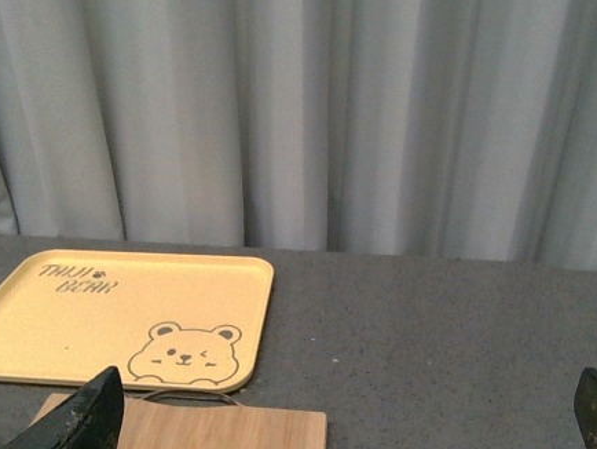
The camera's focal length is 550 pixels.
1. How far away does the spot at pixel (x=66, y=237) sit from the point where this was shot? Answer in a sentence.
From the viewpoint of this photo, the spot at pixel (x=66, y=237) is 748 millimetres away.
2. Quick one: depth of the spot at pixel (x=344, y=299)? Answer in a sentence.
The spot at pixel (x=344, y=299) lies at roughly 627 millimetres from the camera.
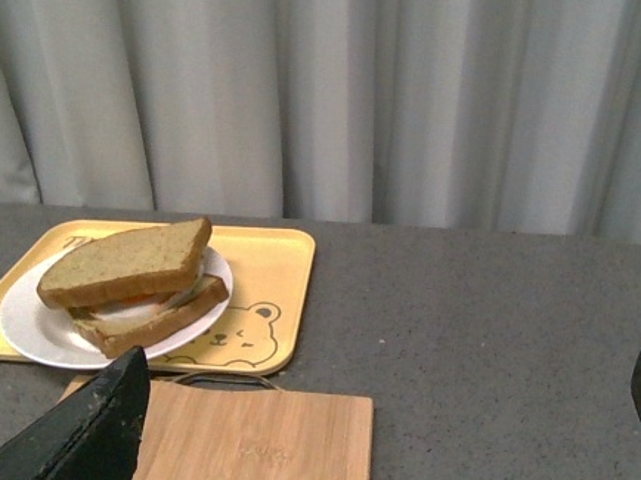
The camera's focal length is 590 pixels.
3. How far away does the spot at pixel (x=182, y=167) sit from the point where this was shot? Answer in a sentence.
From the viewpoint of this photo, the spot at pixel (x=182, y=167) is 720 millimetres away.
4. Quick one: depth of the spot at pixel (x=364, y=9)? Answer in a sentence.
The spot at pixel (x=364, y=9) lies at roughly 606 millimetres from the camera.
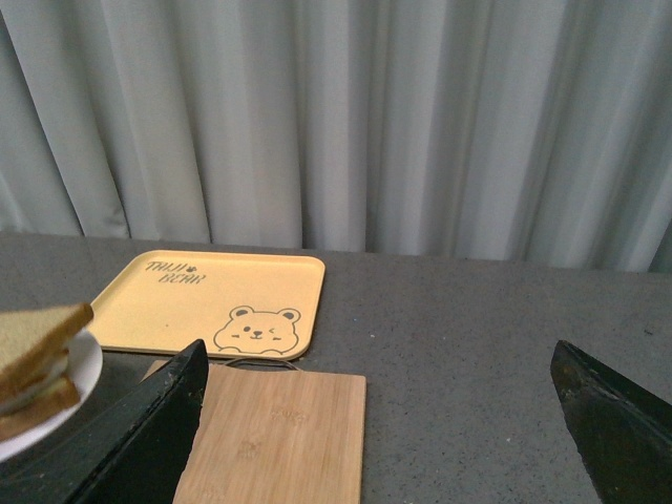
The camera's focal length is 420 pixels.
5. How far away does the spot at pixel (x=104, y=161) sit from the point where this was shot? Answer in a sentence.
From the viewpoint of this photo, the spot at pixel (x=104, y=161) is 697 millimetres away.
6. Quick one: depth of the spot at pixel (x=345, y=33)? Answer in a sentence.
The spot at pixel (x=345, y=33) lies at roughly 554 millimetres from the camera.
